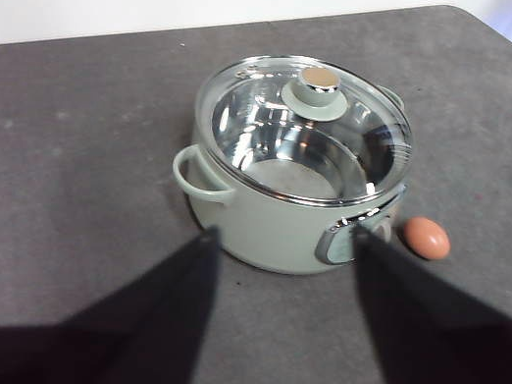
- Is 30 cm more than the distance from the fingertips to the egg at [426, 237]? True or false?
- False
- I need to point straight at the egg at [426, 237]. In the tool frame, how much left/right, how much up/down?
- 16.4 cm to the right, 20.8 cm down
